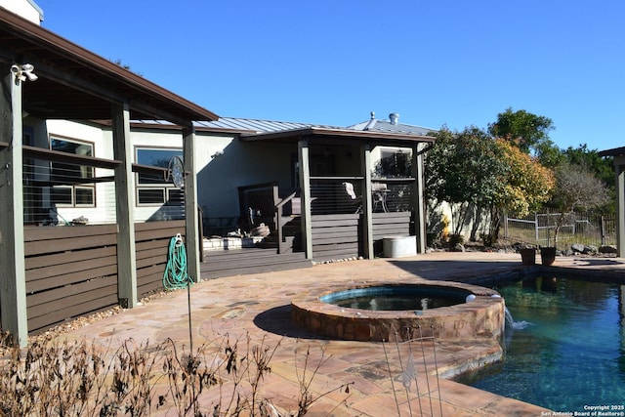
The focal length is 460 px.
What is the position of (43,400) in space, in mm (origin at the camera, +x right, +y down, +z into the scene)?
(-1133, 810, 1938)

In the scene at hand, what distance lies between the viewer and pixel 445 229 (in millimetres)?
16953

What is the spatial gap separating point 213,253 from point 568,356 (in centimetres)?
793

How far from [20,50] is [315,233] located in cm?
843

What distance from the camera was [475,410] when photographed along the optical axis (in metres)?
3.01

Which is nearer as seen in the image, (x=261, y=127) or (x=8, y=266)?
(x=8, y=266)

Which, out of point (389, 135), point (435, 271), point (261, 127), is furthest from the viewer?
point (261, 127)

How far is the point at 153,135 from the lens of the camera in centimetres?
1209

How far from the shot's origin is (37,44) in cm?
496

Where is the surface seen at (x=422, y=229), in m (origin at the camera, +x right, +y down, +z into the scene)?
(3.43, 0.64, 14.37)

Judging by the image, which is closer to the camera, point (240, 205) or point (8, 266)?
point (8, 266)

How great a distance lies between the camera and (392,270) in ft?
35.2

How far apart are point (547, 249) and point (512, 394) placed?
7.77 metres

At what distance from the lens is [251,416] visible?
2012mm

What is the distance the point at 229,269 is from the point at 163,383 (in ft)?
22.4

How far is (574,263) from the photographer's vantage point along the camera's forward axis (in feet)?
35.9

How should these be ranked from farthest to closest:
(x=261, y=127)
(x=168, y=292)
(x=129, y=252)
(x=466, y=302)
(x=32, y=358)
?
(x=261, y=127) > (x=168, y=292) > (x=129, y=252) > (x=466, y=302) > (x=32, y=358)

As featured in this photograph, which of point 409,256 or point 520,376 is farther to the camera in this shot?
point 409,256

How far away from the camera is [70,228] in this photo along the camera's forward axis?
6.07 m

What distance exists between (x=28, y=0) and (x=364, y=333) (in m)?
9.98

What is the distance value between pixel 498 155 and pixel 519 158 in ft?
5.01

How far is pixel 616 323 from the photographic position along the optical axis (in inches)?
244

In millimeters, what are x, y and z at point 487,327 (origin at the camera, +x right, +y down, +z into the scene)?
(1979, 1345, 5199)
